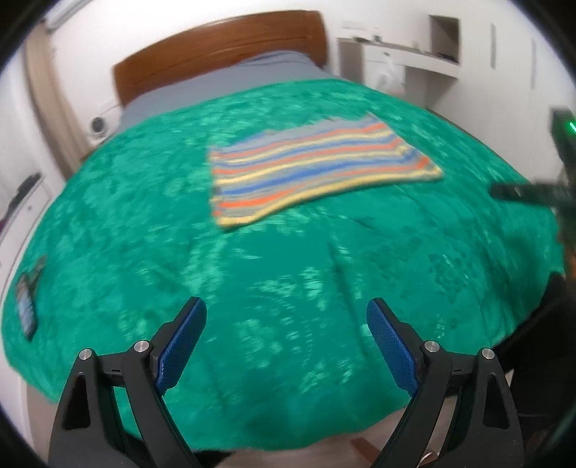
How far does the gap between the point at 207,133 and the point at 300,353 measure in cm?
56.4

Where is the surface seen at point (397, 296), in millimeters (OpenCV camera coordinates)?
(101, 52, 181)

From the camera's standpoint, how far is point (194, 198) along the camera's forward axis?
31.1 cm

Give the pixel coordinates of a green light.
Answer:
(572, 126)

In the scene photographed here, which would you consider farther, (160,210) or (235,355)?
(160,210)

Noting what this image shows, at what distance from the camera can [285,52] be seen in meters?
1.278

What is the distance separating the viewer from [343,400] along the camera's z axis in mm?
133

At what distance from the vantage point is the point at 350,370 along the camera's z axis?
14.8 centimetres

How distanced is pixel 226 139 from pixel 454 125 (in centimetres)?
262.0

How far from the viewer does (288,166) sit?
1.082 feet

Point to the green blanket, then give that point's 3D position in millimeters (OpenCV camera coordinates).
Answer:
[270,273], at (-15, 32, 211)

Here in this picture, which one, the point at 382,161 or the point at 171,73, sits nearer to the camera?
the point at 382,161

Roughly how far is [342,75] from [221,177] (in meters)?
2.103

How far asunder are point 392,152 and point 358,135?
0.082 m

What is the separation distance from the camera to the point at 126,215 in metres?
0.316

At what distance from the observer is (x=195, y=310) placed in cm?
9.4

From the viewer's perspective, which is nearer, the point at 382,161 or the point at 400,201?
the point at 400,201

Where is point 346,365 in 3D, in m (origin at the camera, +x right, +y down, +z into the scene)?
(0.048, 0.099, 0.151)

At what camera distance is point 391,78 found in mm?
1297
